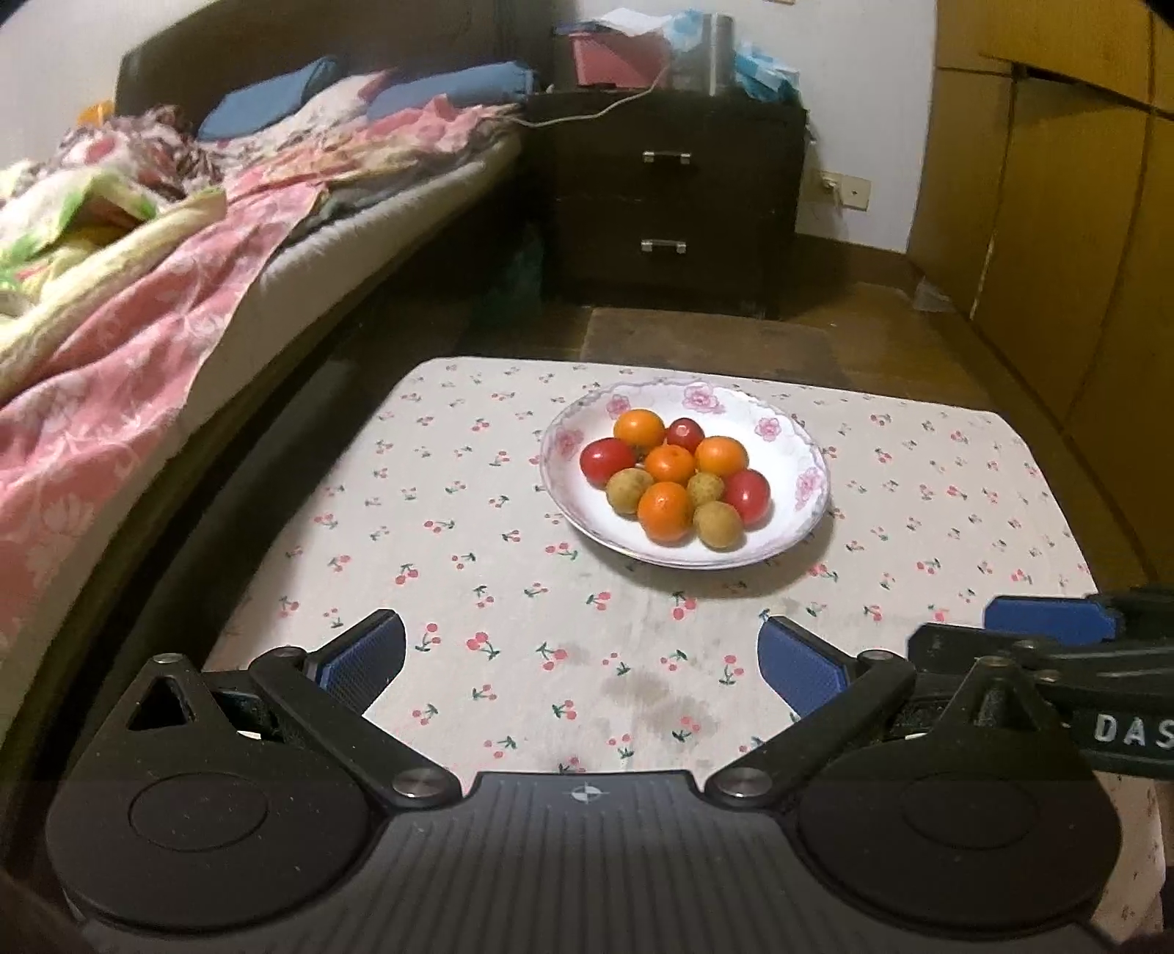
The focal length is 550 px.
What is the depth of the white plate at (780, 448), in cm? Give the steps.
True span ≈ 18.2 cm
Edge pixels: (541, 473), (828, 473)
Apparent span = 828 - 541 = 287 px
Distance = focal length · true span / apparent span = 550 · 18.2 / 287 = 34.9 cm
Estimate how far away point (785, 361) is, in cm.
52.4
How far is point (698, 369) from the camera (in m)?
0.51
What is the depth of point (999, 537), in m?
0.32
